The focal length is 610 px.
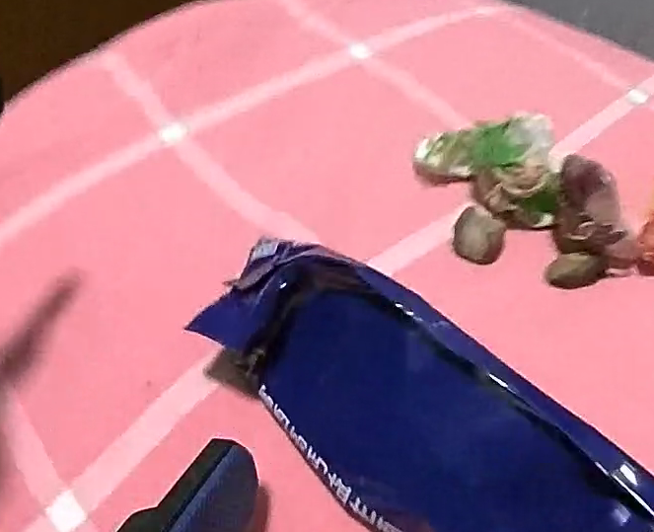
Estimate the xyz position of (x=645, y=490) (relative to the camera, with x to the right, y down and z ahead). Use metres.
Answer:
(0.048, 0.036, 0.081)

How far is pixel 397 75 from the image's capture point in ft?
0.866

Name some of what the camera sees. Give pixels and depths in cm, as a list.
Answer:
- dark blue wrapper (450, 450): 10.1 cm
- tablecloth (16, 361): 15.9 cm

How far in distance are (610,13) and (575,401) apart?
59.2 centimetres

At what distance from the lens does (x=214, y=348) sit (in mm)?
155

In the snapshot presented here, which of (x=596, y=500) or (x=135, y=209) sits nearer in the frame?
(x=596, y=500)

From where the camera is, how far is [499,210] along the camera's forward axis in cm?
19.6

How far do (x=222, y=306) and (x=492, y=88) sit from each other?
185mm

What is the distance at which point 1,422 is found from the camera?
0.146 meters

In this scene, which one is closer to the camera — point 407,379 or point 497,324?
point 407,379

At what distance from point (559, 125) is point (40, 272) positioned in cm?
21.8

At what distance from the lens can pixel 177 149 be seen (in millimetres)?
221

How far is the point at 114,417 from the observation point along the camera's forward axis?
0.144 metres

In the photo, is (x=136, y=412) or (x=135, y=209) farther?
(x=135, y=209)

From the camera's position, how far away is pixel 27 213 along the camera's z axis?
0.198 m

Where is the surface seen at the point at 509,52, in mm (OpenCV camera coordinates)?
(90, -111, 289)

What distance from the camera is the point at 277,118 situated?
0.774ft
